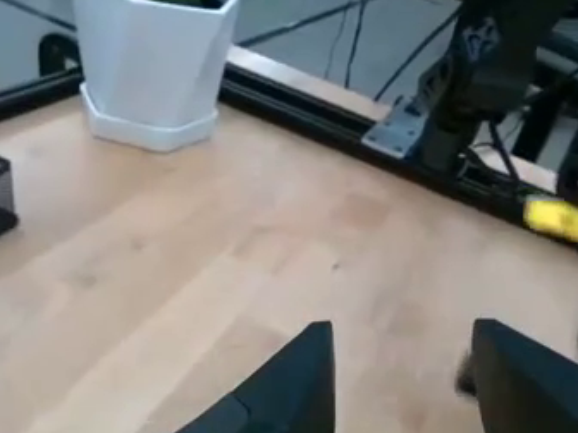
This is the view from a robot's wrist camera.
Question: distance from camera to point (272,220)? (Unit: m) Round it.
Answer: 0.49 meters

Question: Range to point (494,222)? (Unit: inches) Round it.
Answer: 22 inches

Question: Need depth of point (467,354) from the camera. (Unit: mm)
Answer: 394 millimeters

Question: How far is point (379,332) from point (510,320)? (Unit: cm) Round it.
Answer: 12 centimeters

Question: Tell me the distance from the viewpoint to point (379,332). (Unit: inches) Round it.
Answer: 16 inches

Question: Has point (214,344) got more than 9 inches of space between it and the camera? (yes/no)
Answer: Yes

